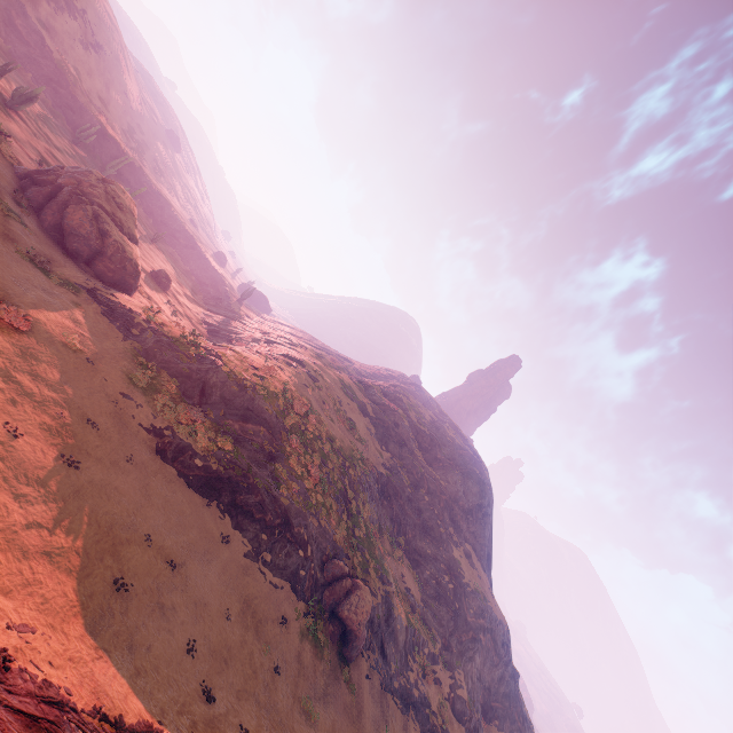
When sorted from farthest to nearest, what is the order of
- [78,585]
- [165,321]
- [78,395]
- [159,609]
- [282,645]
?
1. [165,321]
2. [282,645]
3. [78,395]
4. [159,609]
5. [78,585]

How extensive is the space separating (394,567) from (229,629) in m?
22.5

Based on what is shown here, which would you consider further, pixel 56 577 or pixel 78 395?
pixel 78 395

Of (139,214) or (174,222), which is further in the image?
(174,222)

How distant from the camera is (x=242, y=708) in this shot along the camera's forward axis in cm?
1370

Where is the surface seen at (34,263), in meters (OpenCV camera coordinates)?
(-18.53, -5.73, 20.48)

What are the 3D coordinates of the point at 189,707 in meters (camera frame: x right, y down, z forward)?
(-5.60, 10.78, 11.59)

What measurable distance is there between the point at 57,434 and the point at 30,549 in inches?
195

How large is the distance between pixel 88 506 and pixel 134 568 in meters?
2.81

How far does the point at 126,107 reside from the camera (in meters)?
69.1

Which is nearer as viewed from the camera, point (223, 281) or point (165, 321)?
point (165, 321)

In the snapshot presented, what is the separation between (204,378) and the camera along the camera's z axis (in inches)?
979

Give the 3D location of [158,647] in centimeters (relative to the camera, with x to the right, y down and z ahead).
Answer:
(-693, 938, 1223)

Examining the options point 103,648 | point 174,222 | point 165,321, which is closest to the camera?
point 103,648

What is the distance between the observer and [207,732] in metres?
11.3

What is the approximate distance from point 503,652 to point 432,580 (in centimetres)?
1461

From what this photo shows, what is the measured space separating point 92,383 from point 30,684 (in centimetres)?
1303

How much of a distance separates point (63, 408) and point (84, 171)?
22434mm

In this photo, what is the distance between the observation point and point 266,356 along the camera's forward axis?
3503cm

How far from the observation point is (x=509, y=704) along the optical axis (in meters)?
42.3

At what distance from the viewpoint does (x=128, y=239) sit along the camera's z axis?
2856 cm

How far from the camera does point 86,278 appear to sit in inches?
942

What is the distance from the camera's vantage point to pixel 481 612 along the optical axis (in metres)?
41.7
